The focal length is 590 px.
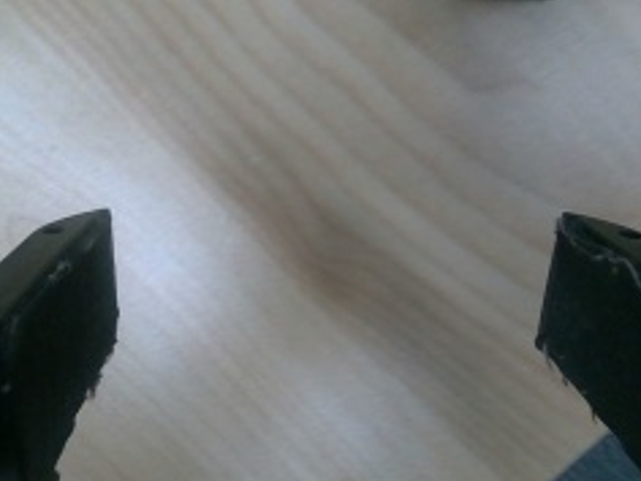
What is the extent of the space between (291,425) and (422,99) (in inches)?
3.99

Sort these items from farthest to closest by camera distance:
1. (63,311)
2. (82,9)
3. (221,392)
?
(221,392) → (82,9) → (63,311)

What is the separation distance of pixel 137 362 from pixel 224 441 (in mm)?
35

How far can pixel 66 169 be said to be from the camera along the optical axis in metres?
0.160

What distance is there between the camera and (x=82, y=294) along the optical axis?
0.084 metres

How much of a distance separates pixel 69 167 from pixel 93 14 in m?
0.042

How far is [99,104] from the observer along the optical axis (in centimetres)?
15.7

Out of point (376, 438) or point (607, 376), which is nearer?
point (607, 376)

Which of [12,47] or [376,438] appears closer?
[12,47]

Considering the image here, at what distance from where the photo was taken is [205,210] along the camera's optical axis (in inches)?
6.47

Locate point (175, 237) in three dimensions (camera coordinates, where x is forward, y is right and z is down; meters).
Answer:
(0.165, -0.042, -0.001)

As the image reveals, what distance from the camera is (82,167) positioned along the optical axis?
0.524 feet

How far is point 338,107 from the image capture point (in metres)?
0.162

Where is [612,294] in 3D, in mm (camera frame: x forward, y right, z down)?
(86, 40, 7)

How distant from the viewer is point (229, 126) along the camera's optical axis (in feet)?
0.528

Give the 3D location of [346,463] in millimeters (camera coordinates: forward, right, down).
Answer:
(181, 7, 67)

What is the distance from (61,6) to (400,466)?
0.164 m

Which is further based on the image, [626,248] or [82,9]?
[82,9]

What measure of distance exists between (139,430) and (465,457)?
98 mm

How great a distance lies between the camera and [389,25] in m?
0.159

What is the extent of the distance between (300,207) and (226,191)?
0.021m

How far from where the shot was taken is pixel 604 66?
0.542 feet

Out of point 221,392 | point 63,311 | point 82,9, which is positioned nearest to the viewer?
point 63,311
